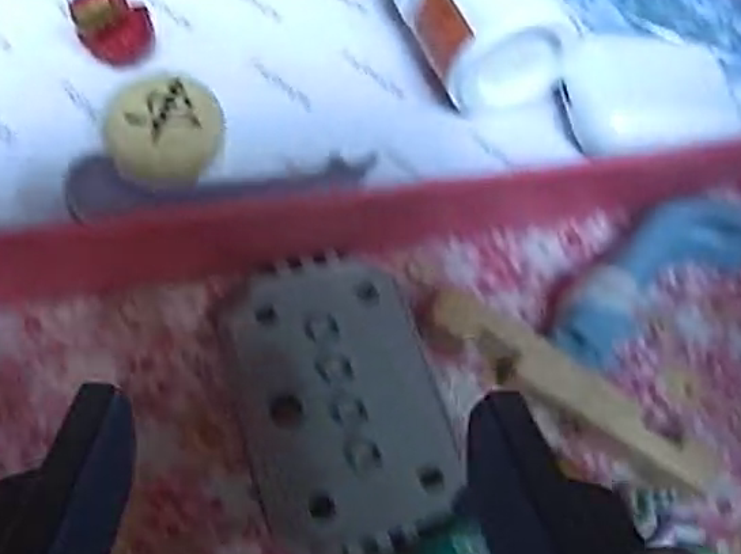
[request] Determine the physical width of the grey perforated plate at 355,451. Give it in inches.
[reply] 1.7 in.
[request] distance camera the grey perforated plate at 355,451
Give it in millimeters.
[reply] 165 mm.
